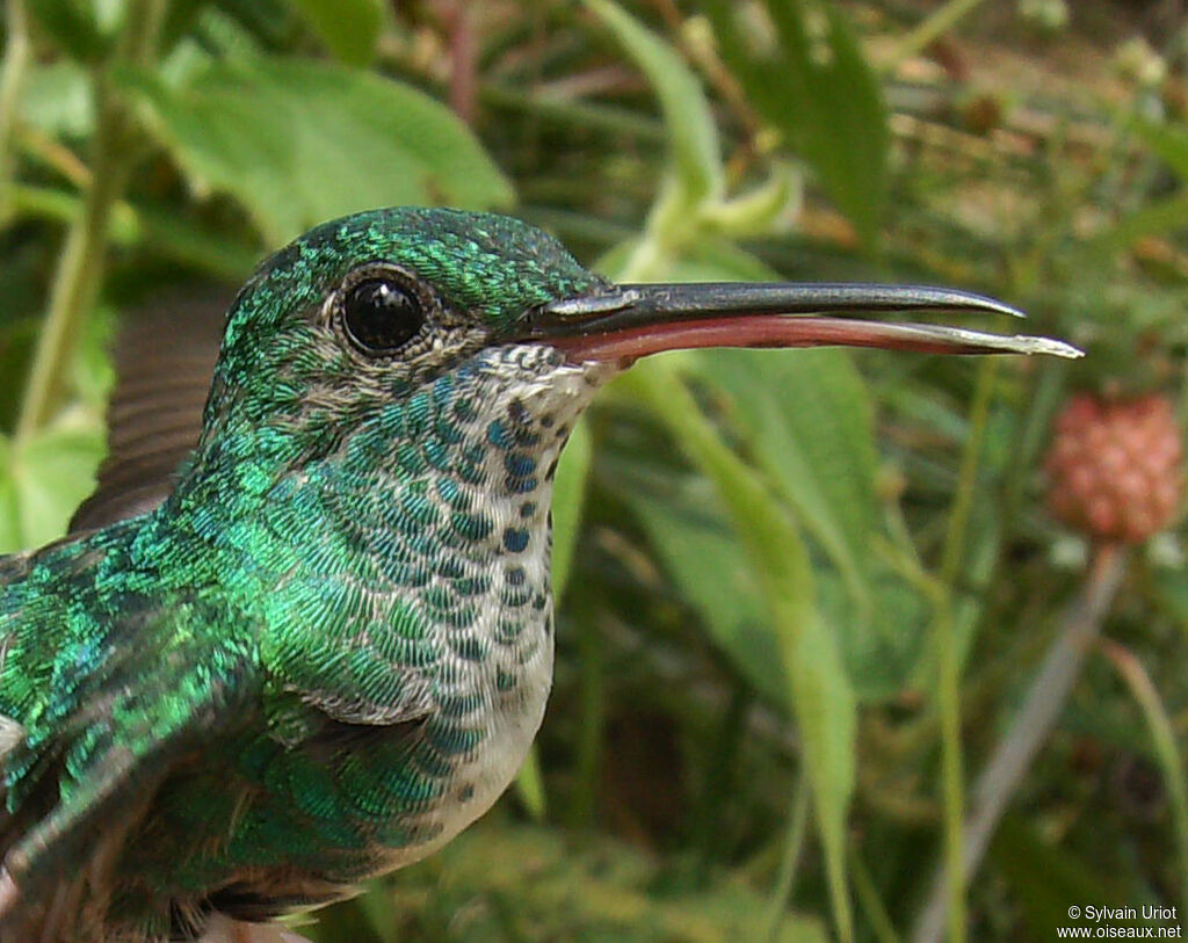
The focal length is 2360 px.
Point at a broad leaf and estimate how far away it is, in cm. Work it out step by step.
Position in the image: (313, 143)
Endpoints: (125, 86), (509, 186)
Apparent span = sqrt((509 - 125)^2 + (186 - 86)^2) = 397 px
Real span: about 2.9 cm
Depth = focal length * real span / apparent span = 2360 * 2.9 / 397 = 17.2 cm
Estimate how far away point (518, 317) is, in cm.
12.2
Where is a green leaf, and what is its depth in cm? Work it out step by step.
Position in the image: (786, 616)
Endpoints: (657, 360), (852, 935)
Apparent span = sqrt((852 - 657)^2 + (935 - 360)^2) = 607 px
Real span: about 4.3 cm
Depth = focal length * real span / apparent span = 2360 * 4.3 / 607 = 16.7 cm
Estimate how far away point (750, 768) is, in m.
0.25
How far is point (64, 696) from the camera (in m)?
0.12
